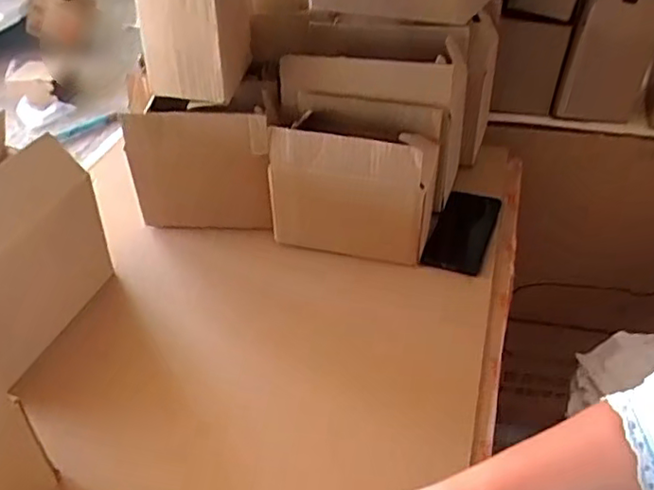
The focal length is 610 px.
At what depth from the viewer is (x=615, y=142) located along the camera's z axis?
1.096 m

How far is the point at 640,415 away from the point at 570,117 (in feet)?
2.648

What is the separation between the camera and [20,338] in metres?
0.783

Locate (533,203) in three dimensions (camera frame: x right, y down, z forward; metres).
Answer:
(0.384, -0.077, 1.151)

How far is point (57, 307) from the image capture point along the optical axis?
796mm

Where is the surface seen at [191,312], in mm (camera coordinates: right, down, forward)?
(-167, 83, 755)

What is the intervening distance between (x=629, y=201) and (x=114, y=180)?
94.9 cm

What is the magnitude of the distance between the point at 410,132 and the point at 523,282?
604 mm

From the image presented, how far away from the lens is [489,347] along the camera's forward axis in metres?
0.719

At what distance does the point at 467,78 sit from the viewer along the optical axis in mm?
897

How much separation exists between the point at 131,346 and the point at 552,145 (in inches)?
30.81

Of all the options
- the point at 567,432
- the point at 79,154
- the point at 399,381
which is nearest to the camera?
the point at 567,432

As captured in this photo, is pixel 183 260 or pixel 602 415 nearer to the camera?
pixel 602 415

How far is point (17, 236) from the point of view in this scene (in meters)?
0.741

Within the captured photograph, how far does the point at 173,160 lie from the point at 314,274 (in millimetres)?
237

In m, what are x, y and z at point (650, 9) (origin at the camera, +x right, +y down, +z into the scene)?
(0.557, -0.405, 1.066)

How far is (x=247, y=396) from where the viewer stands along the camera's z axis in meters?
0.685

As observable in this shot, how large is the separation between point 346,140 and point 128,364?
35.4 cm

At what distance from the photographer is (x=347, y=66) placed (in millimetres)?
799

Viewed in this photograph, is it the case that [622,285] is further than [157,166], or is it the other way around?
[622,285]

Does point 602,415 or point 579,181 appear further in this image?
point 579,181

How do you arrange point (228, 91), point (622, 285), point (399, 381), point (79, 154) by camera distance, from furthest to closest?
point (79, 154), point (622, 285), point (228, 91), point (399, 381)

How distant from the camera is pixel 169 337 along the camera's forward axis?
72.0 centimetres
